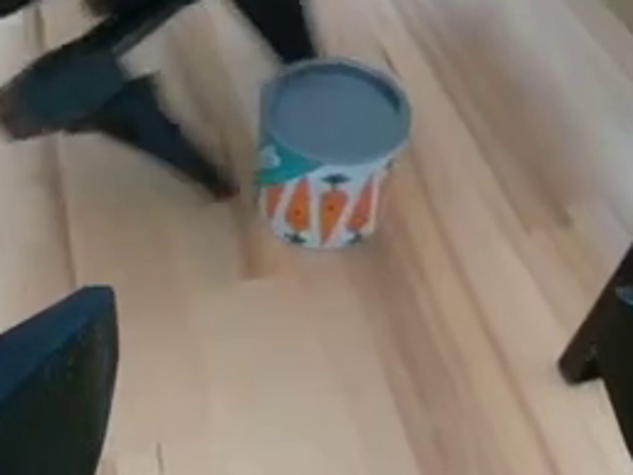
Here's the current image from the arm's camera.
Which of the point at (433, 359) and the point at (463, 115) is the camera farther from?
point at (463, 115)

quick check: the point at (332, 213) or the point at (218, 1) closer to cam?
point at (332, 213)

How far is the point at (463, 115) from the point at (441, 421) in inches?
7.1

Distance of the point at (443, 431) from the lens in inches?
12.4

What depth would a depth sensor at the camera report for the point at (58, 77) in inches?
11.4

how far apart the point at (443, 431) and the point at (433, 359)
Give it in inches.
1.2

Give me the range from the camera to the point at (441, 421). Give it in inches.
12.5

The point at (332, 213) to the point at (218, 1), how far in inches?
7.3

